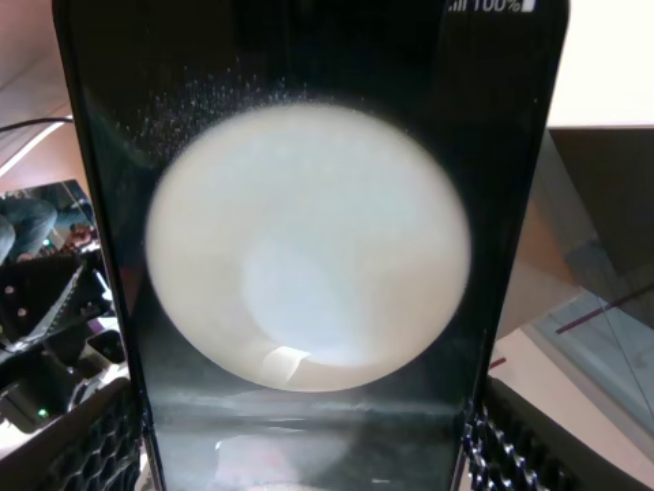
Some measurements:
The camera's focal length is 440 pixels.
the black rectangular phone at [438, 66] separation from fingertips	3 inches
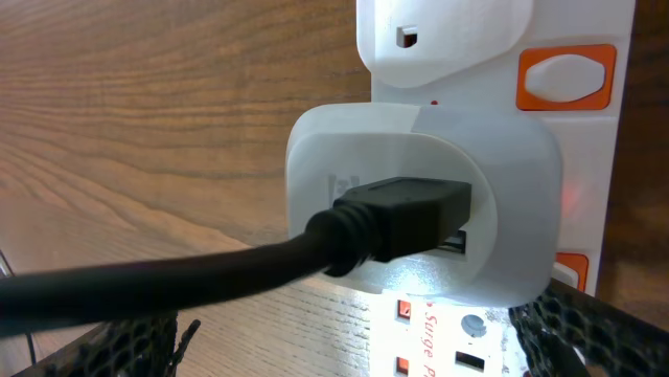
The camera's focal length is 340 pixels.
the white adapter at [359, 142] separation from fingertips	2 inches
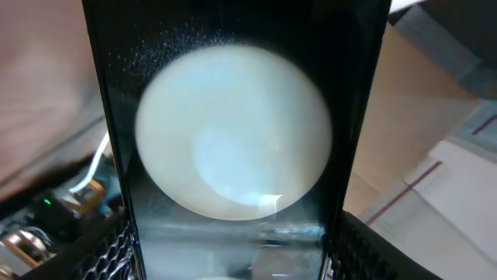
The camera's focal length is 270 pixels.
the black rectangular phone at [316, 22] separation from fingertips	3 inches
